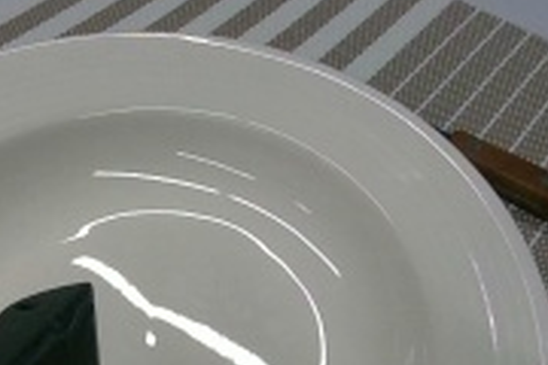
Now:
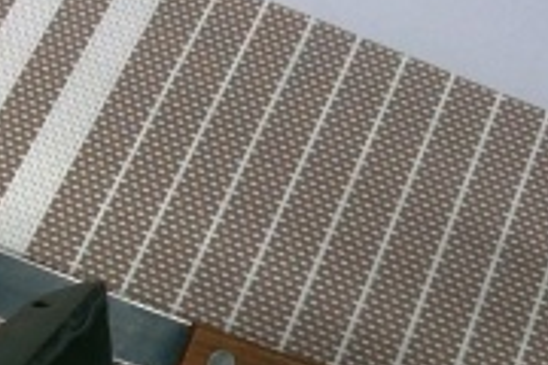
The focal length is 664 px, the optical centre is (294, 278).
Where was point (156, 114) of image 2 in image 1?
[436, 53]
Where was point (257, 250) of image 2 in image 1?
[493, 116]
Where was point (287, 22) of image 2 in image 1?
[515, 32]
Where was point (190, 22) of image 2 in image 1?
[457, 23]
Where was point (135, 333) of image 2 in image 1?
hidden
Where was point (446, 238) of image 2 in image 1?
out of view
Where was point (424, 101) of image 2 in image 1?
out of view
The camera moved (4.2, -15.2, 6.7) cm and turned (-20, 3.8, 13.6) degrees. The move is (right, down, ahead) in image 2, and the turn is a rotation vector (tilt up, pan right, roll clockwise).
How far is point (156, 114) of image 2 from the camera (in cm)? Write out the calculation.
In image 1: (436, 53)
Lens distortion: small
With the camera's turn undone = (436, 53) rotated by (20, -3.8, -13.6) degrees = (317, -278)
Disparity in y = -278 - 114 = -392 px
Pixels from centre = -278 - 278 = -556 px
Depth = (focal length × move down - pixels from centre × move ahead) / disparity = (664 × (-15.2) - (-556) × 6.7) / (-392) = (-10092.8 - (-3725.2)) / (-392) = -6367.6 / (-392) = 16.2 cm
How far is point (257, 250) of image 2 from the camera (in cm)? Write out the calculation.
In image 1: (493, 116)
Lens distortion: small
With the camera's turn undone = (493, 116) rotated by (20, -3.8, -13.6) degrees = (396, -205)
Disparity in y = -205 - 250 = -455 px
Pixels from centre = -205 - 278 = -483 px
Depth = (focal length × move down - pixels from centre × move ahead) / disparity = (664 × (-15.2) - (-483) × 6.7) / (-455) = (-10092.8 - (-3236.1)) / (-455) = -6856.7 / (-455) = 15.1 cm
